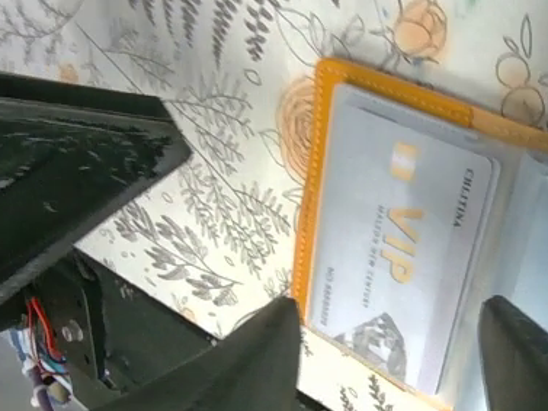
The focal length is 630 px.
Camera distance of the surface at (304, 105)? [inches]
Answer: 8.8 inches.
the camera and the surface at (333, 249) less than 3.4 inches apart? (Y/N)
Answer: N.
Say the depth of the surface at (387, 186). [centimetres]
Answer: 18.8 centimetres.
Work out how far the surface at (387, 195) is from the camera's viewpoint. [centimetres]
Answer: 18.8 centimetres.
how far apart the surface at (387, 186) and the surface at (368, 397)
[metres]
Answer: 0.094 metres.
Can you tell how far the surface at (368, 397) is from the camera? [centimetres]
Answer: 23.7 centimetres.
